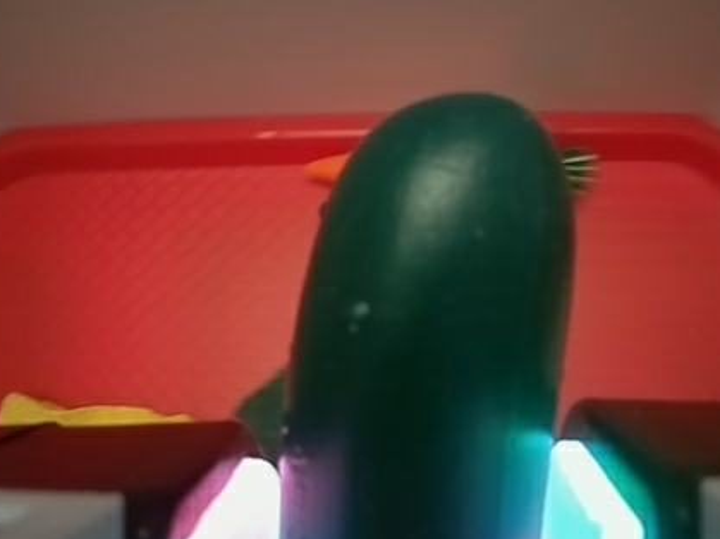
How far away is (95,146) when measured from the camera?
288 millimetres

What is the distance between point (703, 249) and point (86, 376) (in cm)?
30.7

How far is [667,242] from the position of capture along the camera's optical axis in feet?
0.88

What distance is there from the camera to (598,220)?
272mm

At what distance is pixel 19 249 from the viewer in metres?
0.29

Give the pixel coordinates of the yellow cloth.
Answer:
(79, 416)

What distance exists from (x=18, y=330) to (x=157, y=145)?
0.380ft

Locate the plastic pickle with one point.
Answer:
(432, 368)

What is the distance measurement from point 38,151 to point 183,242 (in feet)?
0.30

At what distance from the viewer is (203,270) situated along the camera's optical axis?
28.2cm

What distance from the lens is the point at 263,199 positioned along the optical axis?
0.29m

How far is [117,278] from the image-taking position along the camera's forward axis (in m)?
0.28

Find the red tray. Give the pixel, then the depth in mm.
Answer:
[73, 265], 288 mm

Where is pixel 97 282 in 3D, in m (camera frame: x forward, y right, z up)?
(0.285, -0.131, -0.007)

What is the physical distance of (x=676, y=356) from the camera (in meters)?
0.26

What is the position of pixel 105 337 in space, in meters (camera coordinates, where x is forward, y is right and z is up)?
(0.280, -0.124, -0.033)

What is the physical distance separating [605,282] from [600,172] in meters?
0.06
